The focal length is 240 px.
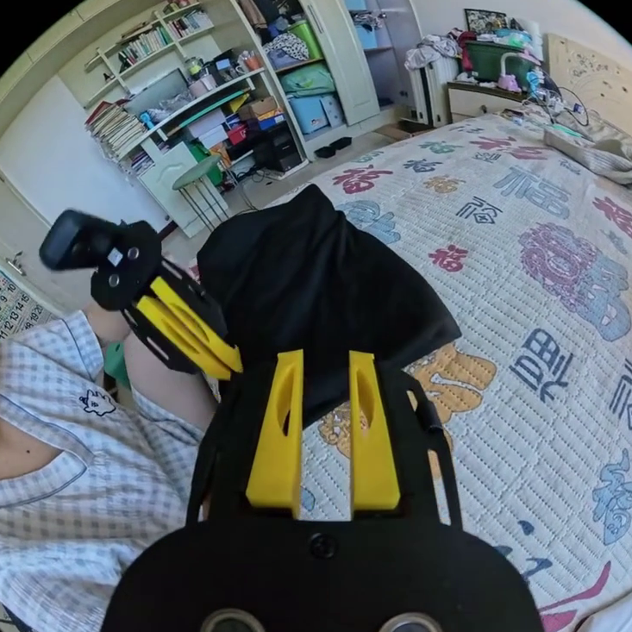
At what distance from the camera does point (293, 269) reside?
0.353 meters

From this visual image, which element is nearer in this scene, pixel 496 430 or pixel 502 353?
pixel 496 430

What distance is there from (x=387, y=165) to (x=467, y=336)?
435 mm

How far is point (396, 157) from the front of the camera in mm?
498

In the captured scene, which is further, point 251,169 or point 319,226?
point 251,169

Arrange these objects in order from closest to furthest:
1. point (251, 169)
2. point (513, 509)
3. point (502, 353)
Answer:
1. point (513, 509)
2. point (502, 353)
3. point (251, 169)

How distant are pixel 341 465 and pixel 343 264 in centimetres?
24.9

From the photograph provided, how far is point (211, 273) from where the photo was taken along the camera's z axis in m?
0.409

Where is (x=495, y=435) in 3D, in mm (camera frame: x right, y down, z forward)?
(160, 99, 158)

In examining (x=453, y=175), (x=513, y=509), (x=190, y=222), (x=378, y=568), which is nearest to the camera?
(x=378, y=568)

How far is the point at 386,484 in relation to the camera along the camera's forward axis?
5.4 centimetres

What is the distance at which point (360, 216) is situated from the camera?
390 millimetres

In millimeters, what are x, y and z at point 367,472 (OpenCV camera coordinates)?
(15, 44, 58)

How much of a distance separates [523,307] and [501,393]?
10.6 centimetres

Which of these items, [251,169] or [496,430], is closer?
[496,430]

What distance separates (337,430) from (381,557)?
190 mm

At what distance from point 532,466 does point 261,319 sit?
0.346 meters

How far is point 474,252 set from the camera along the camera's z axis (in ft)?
0.888

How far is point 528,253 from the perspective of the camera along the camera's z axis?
23.8cm

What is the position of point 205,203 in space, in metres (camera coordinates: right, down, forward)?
(-0.852, -0.903, 1.709)

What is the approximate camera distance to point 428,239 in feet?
1.022

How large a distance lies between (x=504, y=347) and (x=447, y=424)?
101 mm

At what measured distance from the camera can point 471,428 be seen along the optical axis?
0.171 m
